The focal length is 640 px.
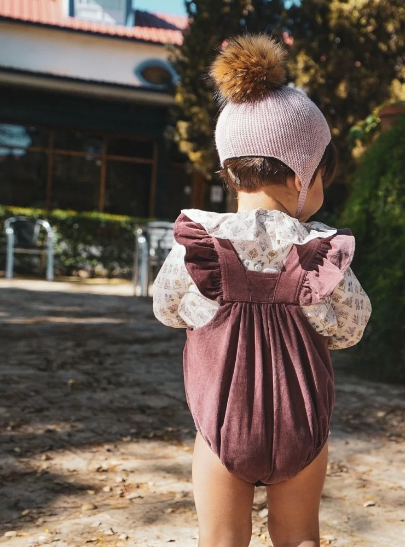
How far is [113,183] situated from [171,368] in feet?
35.3

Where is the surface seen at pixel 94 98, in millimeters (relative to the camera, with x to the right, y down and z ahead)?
(-2377, -3865, 14227)

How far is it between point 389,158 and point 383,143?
0.14 m

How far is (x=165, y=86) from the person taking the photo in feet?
46.3

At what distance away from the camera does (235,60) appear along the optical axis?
154 cm

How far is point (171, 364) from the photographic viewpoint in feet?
16.0

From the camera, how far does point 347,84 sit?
11070mm

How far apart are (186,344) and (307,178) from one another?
508 millimetres

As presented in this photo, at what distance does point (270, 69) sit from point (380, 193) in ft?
9.54

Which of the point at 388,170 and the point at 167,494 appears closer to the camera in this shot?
the point at 167,494

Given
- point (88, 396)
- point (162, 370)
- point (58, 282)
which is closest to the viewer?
point (88, 396)

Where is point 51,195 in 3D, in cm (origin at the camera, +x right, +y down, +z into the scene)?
(-341, -177, 1452)

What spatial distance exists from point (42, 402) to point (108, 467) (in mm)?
1041

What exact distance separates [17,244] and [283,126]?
10.5 m

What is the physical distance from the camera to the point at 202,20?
11102mm

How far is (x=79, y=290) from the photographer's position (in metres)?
9.82

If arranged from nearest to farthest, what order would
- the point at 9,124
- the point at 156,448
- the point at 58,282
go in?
1. the point at 156,448
2. the point at 58,282
3. the point at 9,124

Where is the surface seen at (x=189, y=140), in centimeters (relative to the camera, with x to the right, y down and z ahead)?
(-25, -247, 1195)

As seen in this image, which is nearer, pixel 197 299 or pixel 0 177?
pixel 197 299

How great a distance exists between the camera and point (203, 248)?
1.44m

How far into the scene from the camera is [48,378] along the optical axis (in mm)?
4277

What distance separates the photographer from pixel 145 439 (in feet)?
10.5

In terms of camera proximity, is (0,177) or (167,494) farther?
(0,177)
